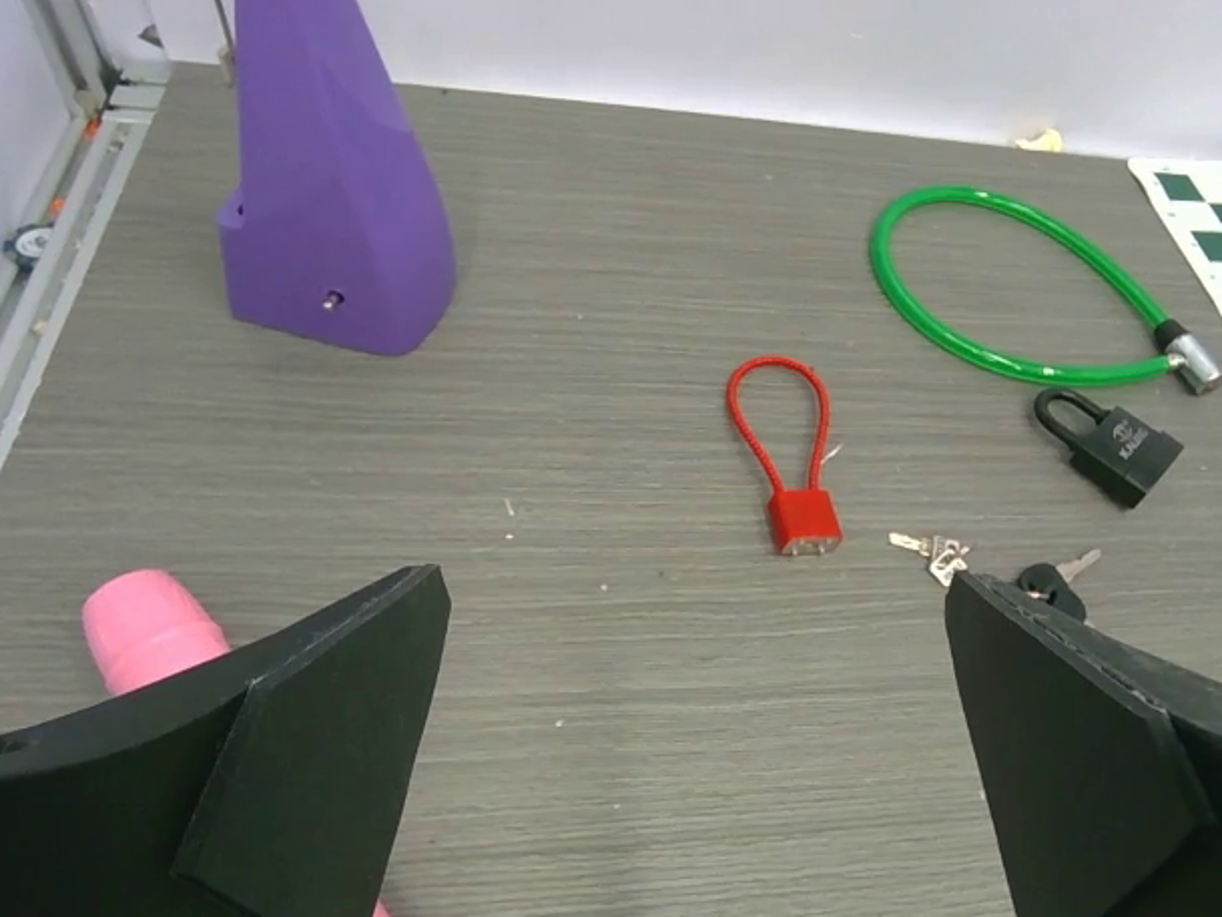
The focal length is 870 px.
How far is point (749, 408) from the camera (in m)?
0.522
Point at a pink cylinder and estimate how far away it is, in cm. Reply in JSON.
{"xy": [151, 633], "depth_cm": 35.0}
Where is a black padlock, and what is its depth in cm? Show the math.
Pixel: (1126, 452)
Edges: (1042, 392), (1157, 479)
Size in pixels = √((1157 - 1042)² + (479 - 392)²) = 144 px
True size ≈ 8.9 cm
Depth = focal length × true size / size in pixels = 870 × 8.9 / 144 = 53.8 cm
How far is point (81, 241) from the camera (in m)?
0.512
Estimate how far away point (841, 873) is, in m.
0.384
